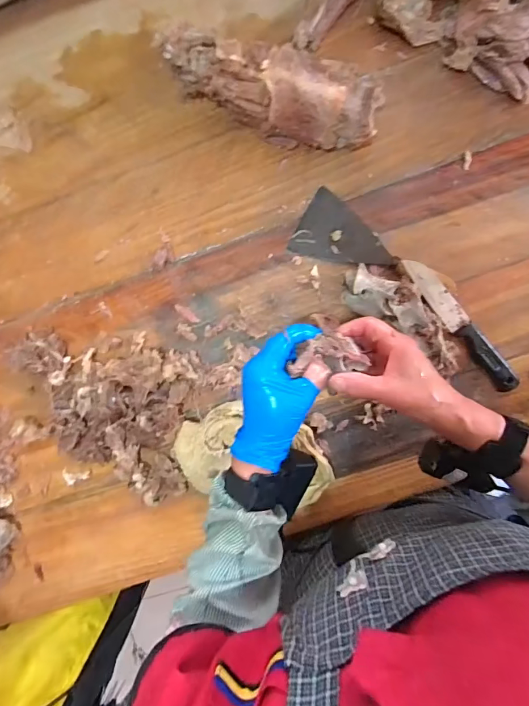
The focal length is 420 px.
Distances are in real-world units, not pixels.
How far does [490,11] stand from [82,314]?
2.012 feet

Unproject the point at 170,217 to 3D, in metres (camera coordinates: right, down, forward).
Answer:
(-0.124, -0.180, 0.555)

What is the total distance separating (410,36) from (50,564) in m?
0.841

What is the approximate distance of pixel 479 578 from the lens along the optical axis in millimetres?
253

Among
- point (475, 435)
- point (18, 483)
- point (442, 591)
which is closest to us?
point (442, 591)

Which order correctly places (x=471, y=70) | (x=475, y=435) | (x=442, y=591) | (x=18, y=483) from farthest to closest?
(x=18, y=483) → (x=471, y=70) → (x=475, y=435) → (x=442, y=591)

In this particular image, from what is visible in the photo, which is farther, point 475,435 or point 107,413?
point 107,413

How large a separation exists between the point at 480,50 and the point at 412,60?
7.7 centimetres

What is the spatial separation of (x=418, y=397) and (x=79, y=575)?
525mm

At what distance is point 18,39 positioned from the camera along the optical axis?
553 mm

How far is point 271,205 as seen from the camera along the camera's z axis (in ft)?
1.790

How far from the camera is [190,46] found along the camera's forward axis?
44.4 cm

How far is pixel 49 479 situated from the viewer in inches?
23.13

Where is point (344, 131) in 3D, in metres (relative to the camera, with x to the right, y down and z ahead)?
(0.095, -0.263, 0.492)

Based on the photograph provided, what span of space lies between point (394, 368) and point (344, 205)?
0.262 metres

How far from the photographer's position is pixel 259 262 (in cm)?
55.0

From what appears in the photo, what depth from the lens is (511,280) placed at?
53.3 cm

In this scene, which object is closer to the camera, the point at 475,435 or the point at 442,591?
the point at 442,591

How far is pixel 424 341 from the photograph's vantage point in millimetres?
506

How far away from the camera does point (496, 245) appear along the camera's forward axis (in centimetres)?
52.7

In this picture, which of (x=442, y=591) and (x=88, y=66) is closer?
(x=442, y=591)

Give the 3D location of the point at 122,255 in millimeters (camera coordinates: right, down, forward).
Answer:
(-189, -130, 559)

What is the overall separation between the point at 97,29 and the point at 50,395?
1.587ft
